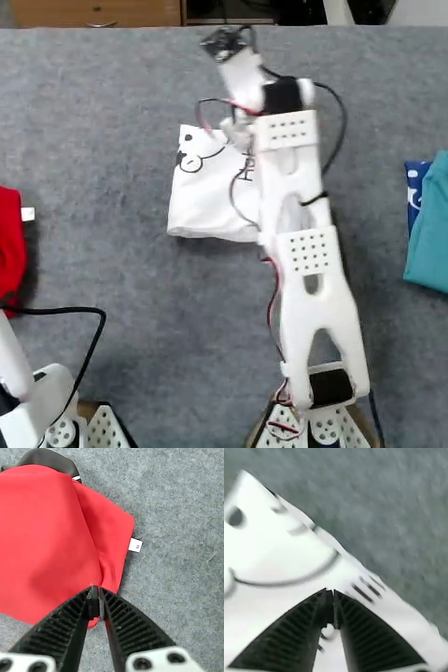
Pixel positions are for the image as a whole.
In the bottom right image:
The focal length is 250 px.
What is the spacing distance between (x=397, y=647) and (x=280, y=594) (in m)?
0.093

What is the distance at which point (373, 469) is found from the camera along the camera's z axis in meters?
0.166

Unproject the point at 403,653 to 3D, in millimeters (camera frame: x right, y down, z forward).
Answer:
(24, 34, 89)

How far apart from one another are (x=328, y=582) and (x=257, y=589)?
45 mm

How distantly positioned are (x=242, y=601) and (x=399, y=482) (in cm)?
12.9

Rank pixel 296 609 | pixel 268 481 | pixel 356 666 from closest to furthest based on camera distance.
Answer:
1. pixel 356 666
2. pixel 296 609
3. pixel 268 481

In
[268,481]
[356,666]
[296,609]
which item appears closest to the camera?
[356,666]

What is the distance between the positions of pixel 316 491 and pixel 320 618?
0.283 feet

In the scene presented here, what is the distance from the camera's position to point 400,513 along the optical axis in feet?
0.561

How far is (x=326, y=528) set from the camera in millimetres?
169

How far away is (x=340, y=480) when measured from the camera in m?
0.166

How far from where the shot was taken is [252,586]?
0.162m

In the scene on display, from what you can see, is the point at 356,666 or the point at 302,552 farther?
the point at 302,552

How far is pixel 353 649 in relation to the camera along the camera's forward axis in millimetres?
95

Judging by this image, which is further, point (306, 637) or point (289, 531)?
point (289, 531)

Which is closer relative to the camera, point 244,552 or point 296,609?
point 296,609

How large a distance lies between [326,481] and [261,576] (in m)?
0.075

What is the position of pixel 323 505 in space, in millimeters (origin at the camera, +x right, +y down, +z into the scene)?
(-8, -36, 167)

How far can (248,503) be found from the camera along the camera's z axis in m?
0.163

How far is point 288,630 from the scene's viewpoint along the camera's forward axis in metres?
0.103

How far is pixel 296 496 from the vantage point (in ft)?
0.541

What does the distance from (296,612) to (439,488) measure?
12.9cm

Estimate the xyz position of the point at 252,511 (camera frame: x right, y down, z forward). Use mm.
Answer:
(-53, -31, 163)
